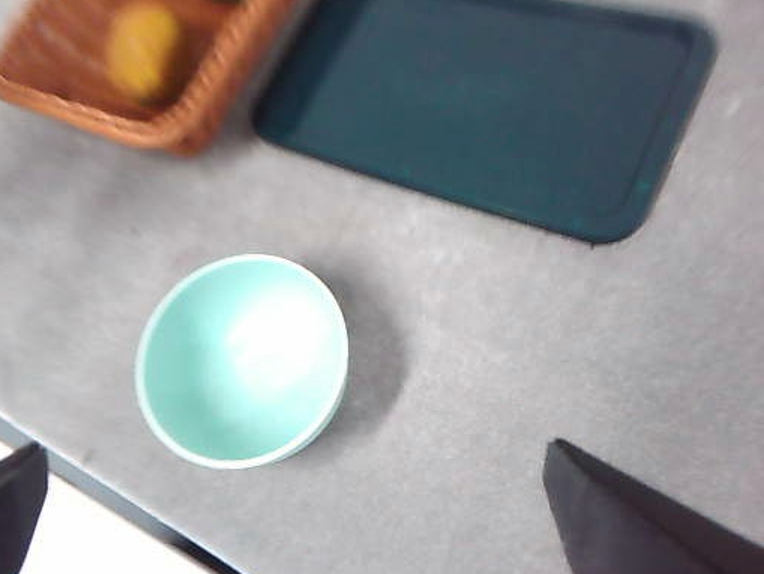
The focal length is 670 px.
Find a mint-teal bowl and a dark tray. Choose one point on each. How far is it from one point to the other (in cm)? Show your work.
Mint-teal bowl: pixel (242, 353), depth ≈ 42.6 cm
Dark tray: pixel (535, 110), depth ≈ 42.7 cm
Difference across the image ≈ 23.9 cm
Depth difference = 42.7 − 42.6 = 0.1 cm
Distance = √(difference across the image² + depth difference²) = √(23.9² + 0.1²) = 23.9 cm
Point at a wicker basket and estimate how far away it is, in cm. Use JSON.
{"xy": [45, 69], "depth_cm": 52.9}
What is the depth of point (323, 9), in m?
0.508
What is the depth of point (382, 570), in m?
0.351
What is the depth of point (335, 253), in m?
0.434
